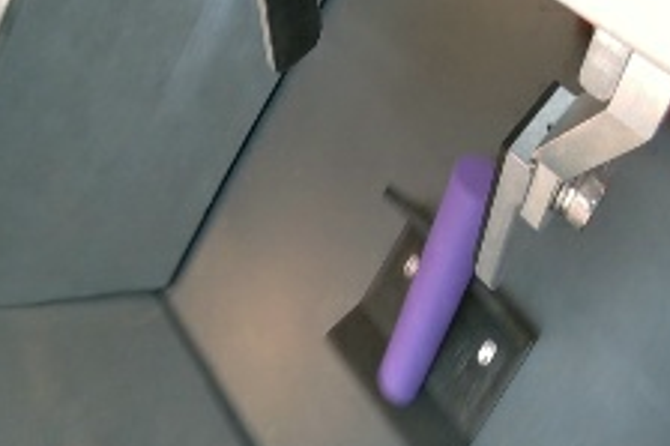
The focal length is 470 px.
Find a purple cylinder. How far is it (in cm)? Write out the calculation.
Location: (447, 264)
Opposite edges: (418, 272), (463, 289)
Size in the image = √((463 - 418)² + (289 - 272)²) = 48 px
Actual size ≈ 2.8 cm
Distance = focal length · actual size / size in the image = 470 · 2.8 / 48 = 27.4 cm
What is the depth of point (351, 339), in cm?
37.0
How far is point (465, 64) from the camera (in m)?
0.380
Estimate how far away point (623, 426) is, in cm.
31.4
